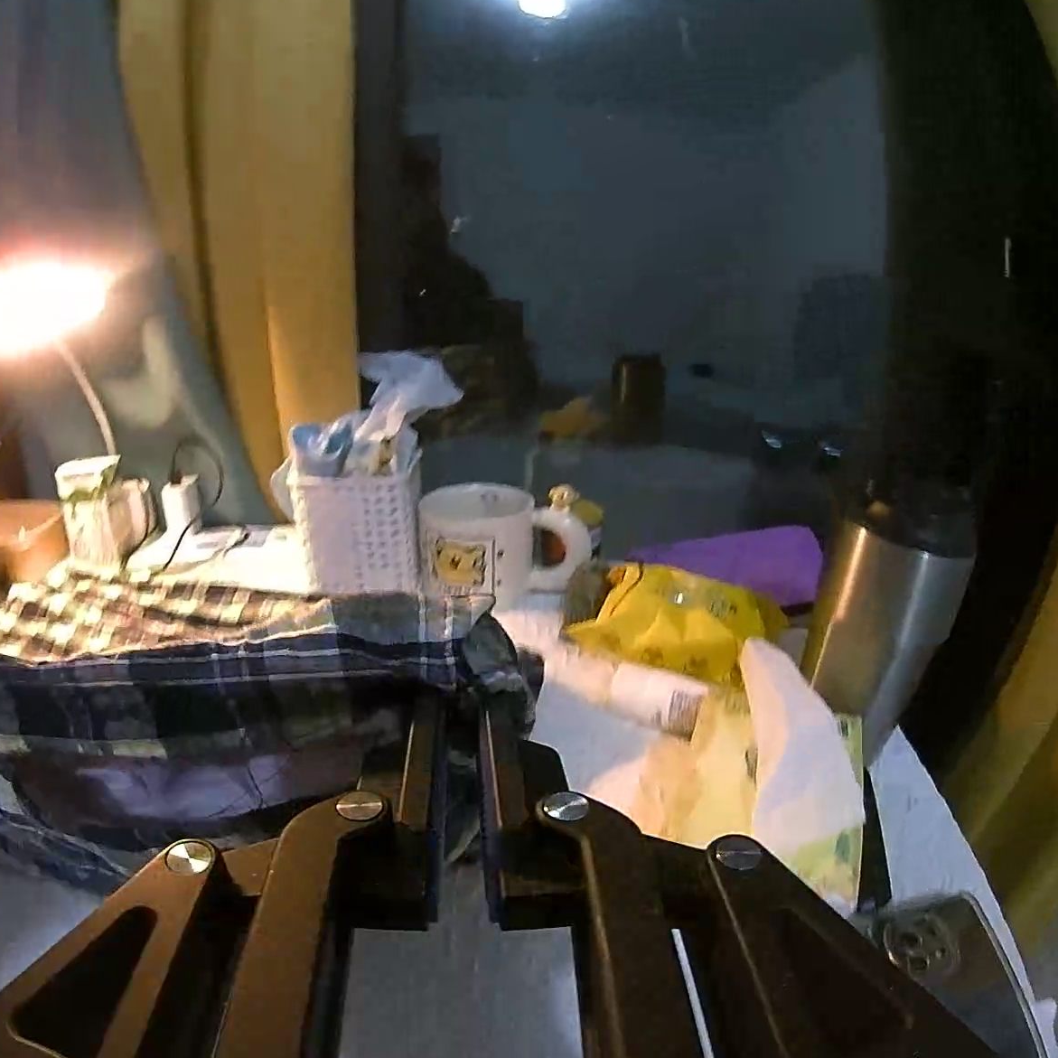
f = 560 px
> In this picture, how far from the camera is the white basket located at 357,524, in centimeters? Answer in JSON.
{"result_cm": 43.6}
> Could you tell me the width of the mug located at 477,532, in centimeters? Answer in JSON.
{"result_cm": 14.0}
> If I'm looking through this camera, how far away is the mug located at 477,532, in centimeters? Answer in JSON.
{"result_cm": 43.4}
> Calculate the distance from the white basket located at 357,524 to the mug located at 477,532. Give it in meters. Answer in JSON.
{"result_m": 0.095}
